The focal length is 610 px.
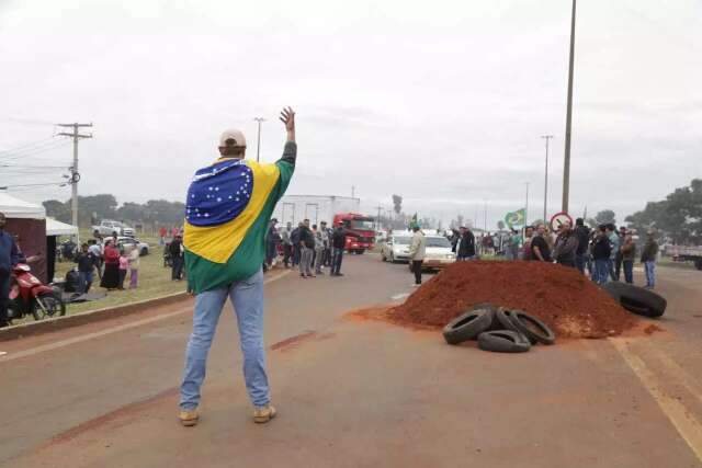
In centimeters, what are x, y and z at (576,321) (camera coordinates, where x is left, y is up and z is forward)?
(-307, -120, 838)

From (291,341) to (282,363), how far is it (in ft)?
4.55

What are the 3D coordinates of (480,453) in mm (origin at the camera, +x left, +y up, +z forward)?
(-782, -1320, 3699)

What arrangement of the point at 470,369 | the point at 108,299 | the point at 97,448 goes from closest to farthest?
the point at 97,448 → the point at 470,369 → the point at 108,299

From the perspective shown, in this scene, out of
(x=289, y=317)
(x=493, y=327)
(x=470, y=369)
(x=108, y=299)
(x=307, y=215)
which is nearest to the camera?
(x=470, y=369)

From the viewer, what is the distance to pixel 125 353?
7160 mm

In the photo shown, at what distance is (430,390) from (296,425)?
1439mm

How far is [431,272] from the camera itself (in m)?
23.8

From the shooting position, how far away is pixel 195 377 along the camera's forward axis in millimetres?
4137

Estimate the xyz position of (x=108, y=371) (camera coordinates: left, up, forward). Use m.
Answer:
(2.45, -1.39, 6.21)

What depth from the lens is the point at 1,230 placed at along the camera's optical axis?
27.7 feet

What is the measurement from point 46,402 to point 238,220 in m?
2.47

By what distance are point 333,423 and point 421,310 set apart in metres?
5.05

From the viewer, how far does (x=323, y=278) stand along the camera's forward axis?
1877cm

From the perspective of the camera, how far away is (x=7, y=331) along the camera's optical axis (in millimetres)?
8008

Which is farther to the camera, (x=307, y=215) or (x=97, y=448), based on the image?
(x=307, y=215)

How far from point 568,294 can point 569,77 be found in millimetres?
17039

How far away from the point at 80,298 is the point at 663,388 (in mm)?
13057

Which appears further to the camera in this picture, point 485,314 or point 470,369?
point 485,314

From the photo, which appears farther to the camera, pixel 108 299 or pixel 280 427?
pixel 108 299

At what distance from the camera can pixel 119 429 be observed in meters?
4.14

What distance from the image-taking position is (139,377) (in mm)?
5930

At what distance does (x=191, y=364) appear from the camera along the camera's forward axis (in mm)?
4117
